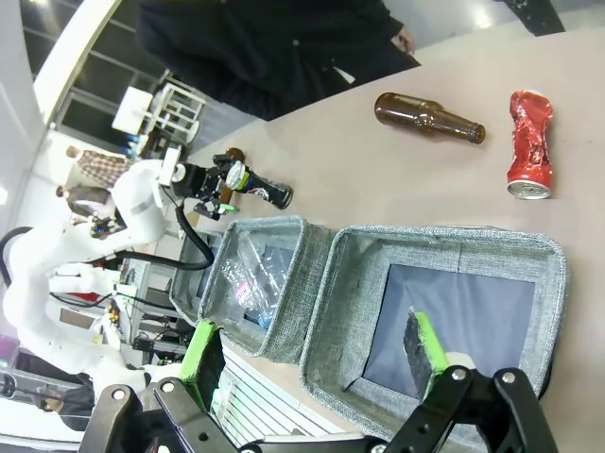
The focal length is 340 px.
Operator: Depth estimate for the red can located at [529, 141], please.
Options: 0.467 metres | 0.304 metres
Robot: 0.304 metres
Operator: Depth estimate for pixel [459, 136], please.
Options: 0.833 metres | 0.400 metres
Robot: 0.400 metres
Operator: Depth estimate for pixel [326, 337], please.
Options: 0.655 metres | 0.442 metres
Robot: 0.442 metres
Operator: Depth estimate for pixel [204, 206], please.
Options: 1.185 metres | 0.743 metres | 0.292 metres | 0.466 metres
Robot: 0.743 metres
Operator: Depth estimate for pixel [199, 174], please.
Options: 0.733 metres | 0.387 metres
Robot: 0.733 metres
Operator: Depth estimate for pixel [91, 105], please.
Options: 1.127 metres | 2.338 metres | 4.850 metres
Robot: 4.850 metres
